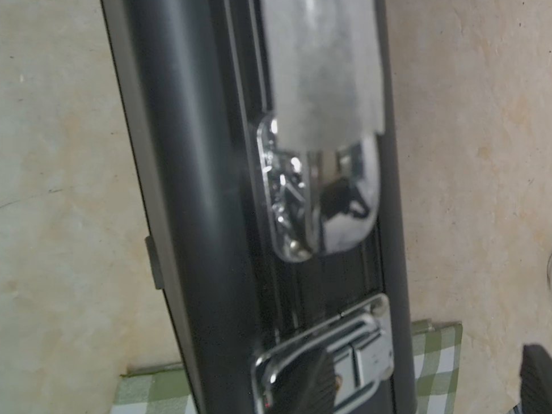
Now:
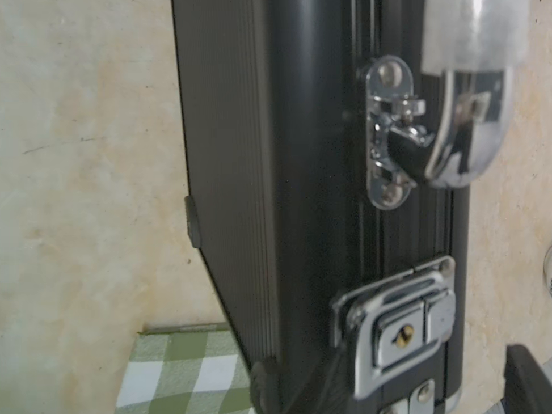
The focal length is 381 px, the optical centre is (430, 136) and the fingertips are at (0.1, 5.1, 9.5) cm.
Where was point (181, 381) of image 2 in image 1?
out of view
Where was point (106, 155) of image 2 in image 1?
[76, 204]
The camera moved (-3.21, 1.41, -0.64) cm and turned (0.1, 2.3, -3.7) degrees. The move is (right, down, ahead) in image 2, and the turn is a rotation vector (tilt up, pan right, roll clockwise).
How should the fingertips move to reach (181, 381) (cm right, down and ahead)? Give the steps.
In image 1: out of view, so can't triangulate
Depth by eye ~ 26.1 cm
Right of the camera ~ -17.1 cm
Down from the camera ~ 15.6 cm
Offset = (right, down, depth) - fingertips = (-17.1, 15.6, 26.1) - (0.1, 5.1, 9.5) = (-17.2, 10.5, 16.6) cm
Would the fingertips close on that exact spot? no
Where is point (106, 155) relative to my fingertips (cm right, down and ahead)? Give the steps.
In image 1: (76, 204)
Lens distortion: small
With the camera's turn undone = (76, 204) rotated by (-0.1, -2.3, 3.7) degrees = (42, 183)
Disparity in x = 42 - 106 = -64 px
Pixels from centre = 42 - 430 = -388 px
Depth = (focal length * move right - pixels from centre * move ahead) / disparity = (381 * (-3.21) - (-388) * (-0.64)) / (-64) = (-1223.01 - 248.32) / (-64) = -1471.33 / (-64) = 23.0 cm
Right of the camera ~ -19.6 cm
Down from the camera ~ 1.0 cm
Offset = (right, down, depth) - fingertips = (-19.6, 1.0, 23.0) - (0.1, 5.1, 9.5) = (-19.7, -4.1, 13.5) cm
Would the fingertips close on that exact spot? no
